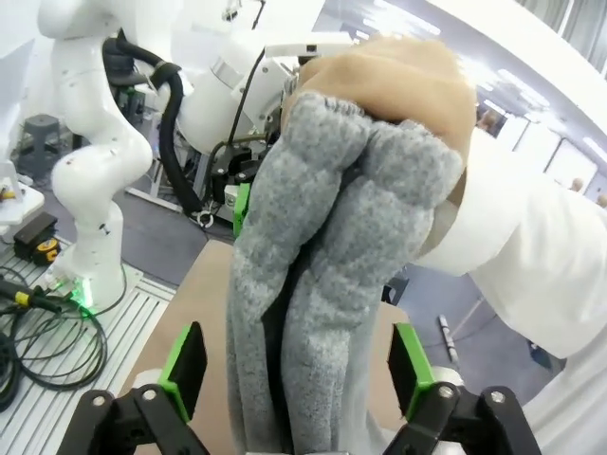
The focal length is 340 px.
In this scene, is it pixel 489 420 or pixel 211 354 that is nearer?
pixel 489 420

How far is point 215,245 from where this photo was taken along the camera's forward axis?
87.1cm

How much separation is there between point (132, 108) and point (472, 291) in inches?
159.05

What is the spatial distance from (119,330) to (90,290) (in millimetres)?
115

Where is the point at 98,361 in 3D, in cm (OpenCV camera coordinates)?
(-43.4, 26.1, 60.1)

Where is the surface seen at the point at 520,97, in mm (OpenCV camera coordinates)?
(3777, -2456, 4793)

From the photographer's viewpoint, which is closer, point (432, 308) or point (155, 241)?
point (155, 241)

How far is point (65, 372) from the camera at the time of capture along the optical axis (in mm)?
548

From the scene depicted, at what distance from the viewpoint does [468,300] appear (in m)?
3.033

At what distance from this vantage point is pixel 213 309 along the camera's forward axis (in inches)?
27.28

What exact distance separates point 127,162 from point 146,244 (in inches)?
63.40

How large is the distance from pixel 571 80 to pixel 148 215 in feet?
15.826

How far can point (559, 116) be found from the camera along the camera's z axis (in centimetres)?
414.2

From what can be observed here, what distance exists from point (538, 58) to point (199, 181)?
3970 millimetres

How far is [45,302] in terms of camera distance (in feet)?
1.870

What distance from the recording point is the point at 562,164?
4005 mm

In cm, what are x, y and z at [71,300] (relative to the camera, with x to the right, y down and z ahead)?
(-52.8, 14.2, 64.8)

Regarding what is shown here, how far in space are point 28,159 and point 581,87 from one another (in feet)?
18.997

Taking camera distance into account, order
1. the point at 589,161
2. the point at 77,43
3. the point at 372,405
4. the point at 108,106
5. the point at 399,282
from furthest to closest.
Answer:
the point at 589,161 → the point at 399,282 → the point at 372,405 → the point at 108,106 → the point at 77,43

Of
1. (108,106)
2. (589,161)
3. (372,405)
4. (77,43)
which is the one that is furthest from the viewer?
(589,161)

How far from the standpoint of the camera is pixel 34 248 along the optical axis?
2.332 feet

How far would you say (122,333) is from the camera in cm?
69.7
